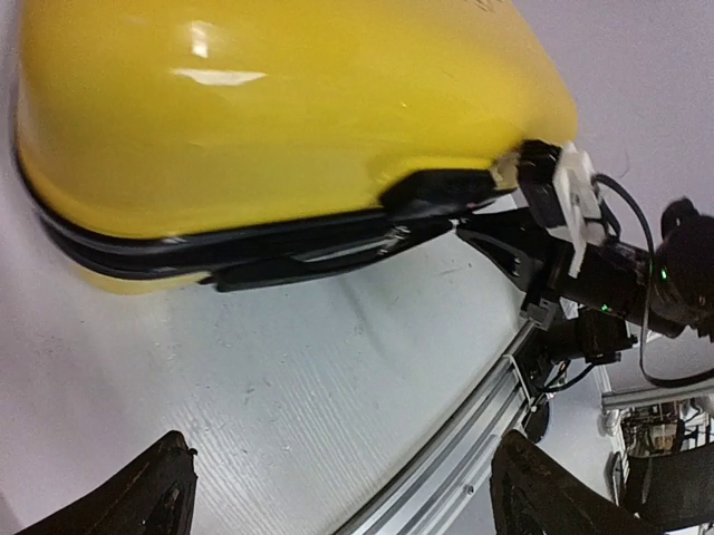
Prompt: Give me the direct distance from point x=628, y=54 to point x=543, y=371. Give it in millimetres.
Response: Around 527 mm.

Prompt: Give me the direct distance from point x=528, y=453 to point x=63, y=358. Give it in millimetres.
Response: Around 269 mm.

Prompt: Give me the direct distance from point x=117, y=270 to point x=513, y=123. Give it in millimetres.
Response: Around 224 mm.

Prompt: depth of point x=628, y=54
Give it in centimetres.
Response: Estimated at 43.5 cm.

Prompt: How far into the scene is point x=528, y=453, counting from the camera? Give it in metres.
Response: The camera is 0.077 m from point x=528, y=453.

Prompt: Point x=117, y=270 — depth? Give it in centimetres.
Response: Looks like 16.8 cm.

